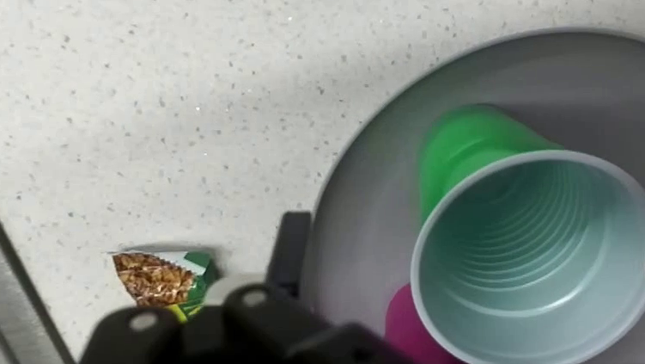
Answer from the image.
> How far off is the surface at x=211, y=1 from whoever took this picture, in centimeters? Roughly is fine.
Its depth is about 30 cm.
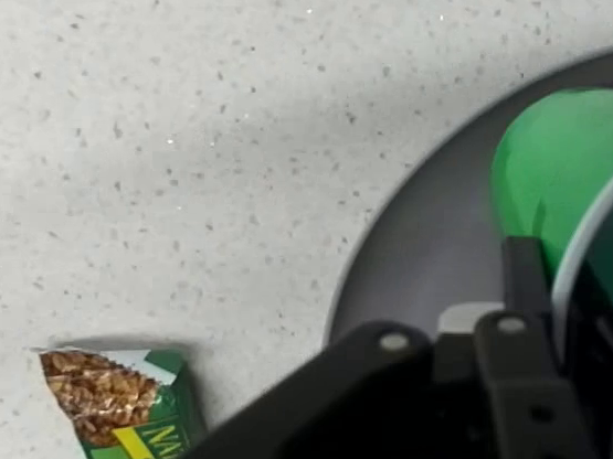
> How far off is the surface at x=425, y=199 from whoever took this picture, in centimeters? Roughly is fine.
Its depth is about 29 cm.
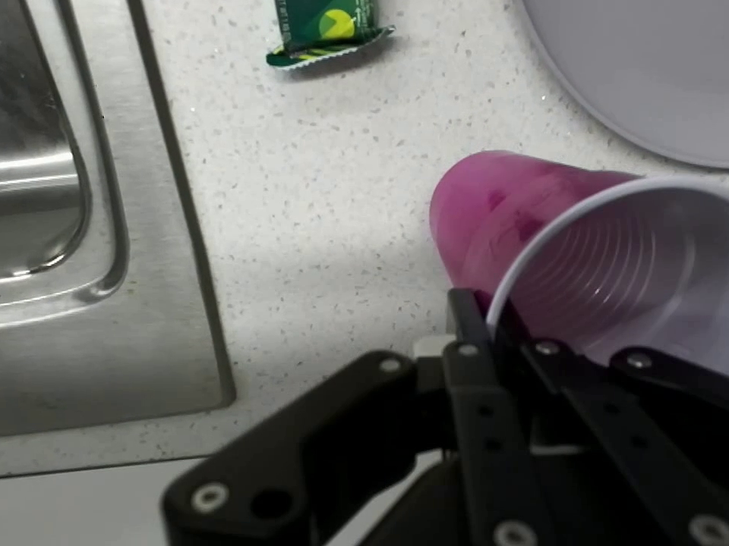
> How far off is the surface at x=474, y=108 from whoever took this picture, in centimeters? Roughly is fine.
Its depth is about 26 cm.
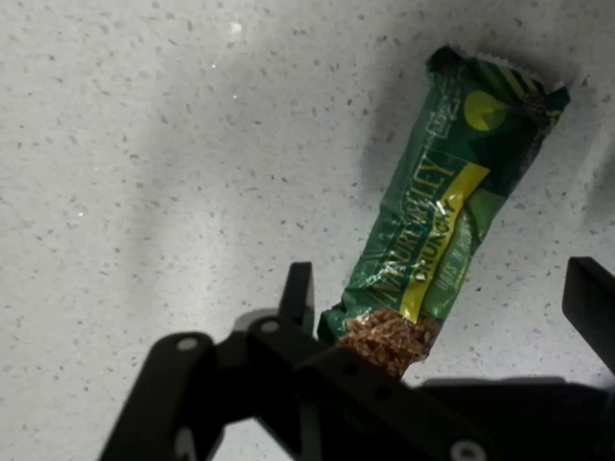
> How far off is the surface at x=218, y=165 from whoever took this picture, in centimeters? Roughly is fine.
Its depth is about 19 cm.
